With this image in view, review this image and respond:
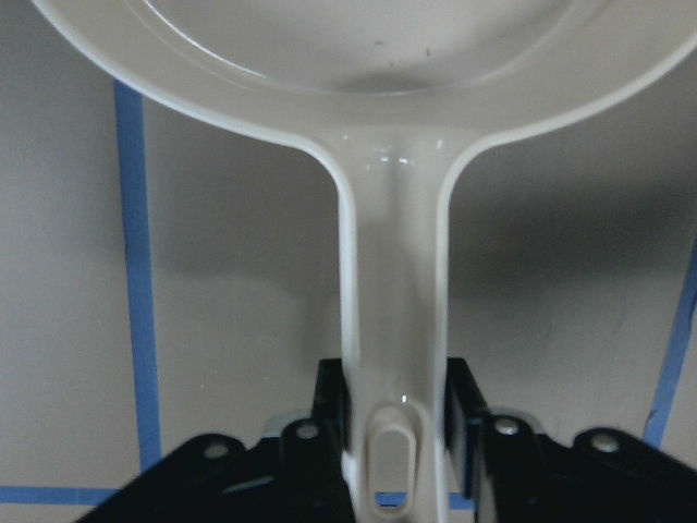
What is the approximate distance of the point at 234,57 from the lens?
18.0cm

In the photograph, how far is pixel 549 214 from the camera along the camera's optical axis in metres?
0.21

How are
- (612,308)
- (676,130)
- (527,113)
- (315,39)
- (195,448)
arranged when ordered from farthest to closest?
(612,308), (676,130), (315,39), (527,113), (195,448)

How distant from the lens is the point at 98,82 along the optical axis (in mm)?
186

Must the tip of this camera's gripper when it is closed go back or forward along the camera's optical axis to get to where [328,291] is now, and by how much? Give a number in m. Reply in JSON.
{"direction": "forward", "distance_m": 0.055}

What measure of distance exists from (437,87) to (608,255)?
10.3cm

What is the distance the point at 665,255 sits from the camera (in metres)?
0.22

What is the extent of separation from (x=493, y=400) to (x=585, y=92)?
0.476 ft

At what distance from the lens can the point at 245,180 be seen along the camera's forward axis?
19.9cm

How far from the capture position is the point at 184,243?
0.20m

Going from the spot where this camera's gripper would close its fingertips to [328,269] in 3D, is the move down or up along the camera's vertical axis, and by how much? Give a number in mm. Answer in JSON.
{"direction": "up", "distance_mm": 35}

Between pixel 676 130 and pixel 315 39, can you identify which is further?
pixel 676 130

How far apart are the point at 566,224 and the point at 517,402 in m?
0.09

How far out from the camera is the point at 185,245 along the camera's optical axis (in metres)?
0.20

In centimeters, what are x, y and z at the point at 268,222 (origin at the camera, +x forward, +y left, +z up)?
(20.4, 3.6, 1.5)

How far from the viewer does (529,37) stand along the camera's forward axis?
0.18 m

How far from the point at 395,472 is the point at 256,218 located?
133 mm

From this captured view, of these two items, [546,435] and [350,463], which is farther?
[350,463]

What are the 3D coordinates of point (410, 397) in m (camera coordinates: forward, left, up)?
(0.153, -0.016, -0.041)

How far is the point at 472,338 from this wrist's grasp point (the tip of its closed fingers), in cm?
7.6

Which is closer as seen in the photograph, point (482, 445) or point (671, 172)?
point (482, 445)

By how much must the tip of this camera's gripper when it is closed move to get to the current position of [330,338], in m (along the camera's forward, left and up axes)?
(0.061, 0.023, 0.005)

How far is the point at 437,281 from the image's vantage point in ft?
0.47

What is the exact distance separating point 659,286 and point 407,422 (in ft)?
0.46

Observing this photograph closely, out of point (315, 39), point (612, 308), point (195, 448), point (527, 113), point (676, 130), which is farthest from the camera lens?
point (612, 308)

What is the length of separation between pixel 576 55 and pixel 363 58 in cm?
7.4

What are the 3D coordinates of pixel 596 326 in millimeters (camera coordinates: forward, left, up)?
(226, -106, -29)
